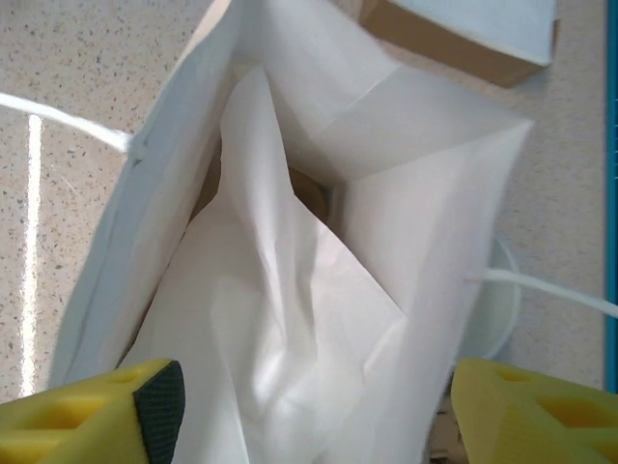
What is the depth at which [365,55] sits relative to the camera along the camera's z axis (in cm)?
13.6

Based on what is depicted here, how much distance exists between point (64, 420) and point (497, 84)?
52.1 centimetres

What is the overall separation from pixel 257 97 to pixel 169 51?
235mm

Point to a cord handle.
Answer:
(57, 114)

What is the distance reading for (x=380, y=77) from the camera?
14.4 centimetres

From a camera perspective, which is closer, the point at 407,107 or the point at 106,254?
the point at 106,254

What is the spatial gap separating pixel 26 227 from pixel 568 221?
1.972ft

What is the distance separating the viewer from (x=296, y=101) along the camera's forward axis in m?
0.20

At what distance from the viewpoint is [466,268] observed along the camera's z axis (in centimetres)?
13.8

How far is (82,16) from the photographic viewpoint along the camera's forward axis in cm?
33.2

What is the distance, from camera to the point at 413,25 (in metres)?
0.38

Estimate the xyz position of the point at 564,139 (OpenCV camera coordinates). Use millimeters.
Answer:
(331, -125, 488)

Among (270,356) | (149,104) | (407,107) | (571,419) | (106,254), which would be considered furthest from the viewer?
(149,104)

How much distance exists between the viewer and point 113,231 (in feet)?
0.35

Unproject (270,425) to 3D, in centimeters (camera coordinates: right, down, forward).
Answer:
(-2.3, 10.8, 21.5)

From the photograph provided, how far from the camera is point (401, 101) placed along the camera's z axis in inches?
6.09

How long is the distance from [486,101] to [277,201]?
0.343 ft

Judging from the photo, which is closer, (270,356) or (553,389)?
(553,389)
